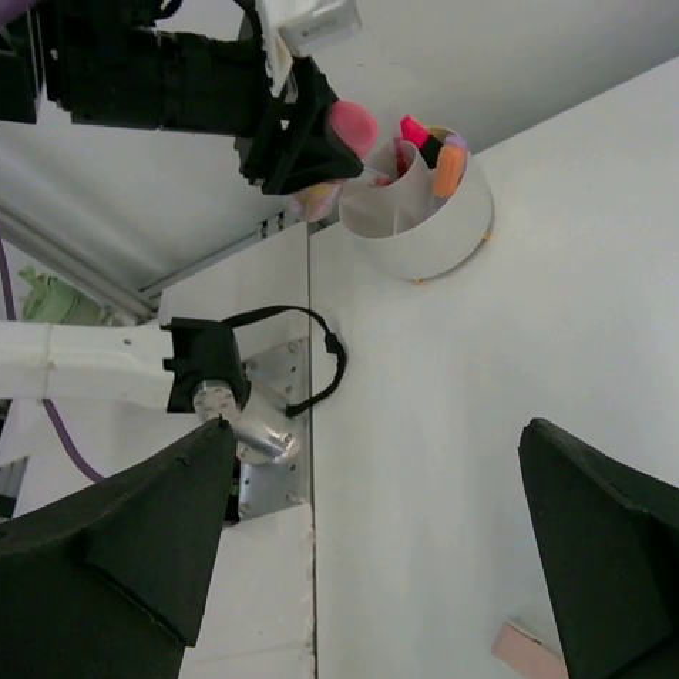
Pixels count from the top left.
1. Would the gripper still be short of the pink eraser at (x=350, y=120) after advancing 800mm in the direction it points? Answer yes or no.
No
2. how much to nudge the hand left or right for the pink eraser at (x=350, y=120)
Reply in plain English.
The horizontal offset in the image from the tool tip to the pink eraser at (x=350, y=120) is 21mm left.
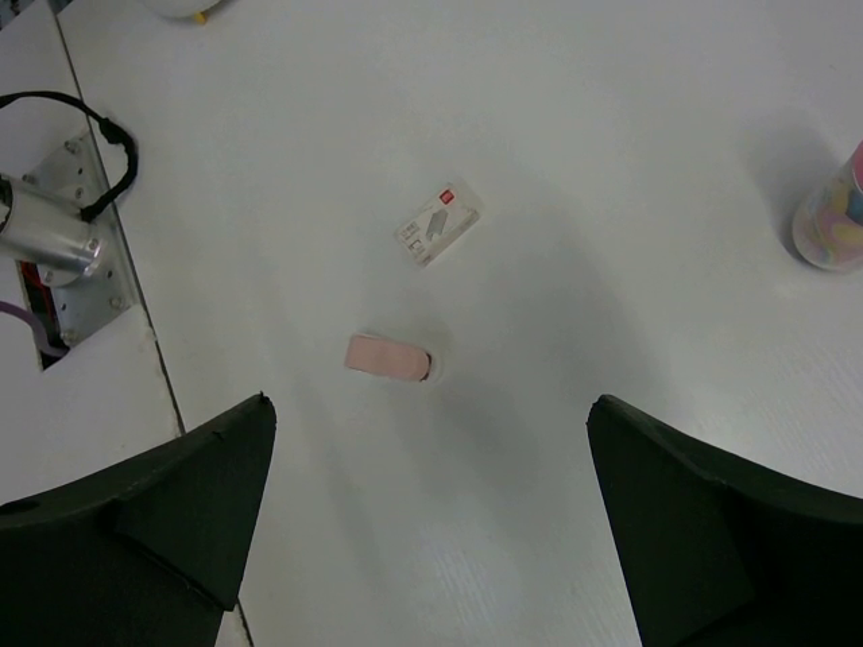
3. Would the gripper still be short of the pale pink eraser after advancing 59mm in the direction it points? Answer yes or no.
Yes
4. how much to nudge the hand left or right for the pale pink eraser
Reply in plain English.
The horizontal offset in the image from the tool tip to the pale pink eraser is 39mm left.
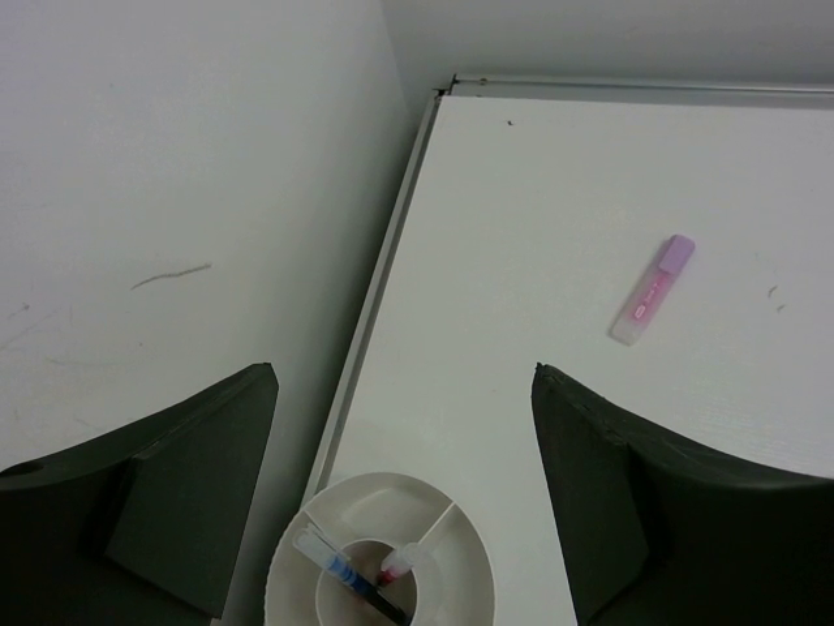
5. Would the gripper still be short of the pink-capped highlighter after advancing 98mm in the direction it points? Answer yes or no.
Yes
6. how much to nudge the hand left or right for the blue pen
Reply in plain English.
The horizontal offset in the image from the tool tip to the blue pen is 56mm left.
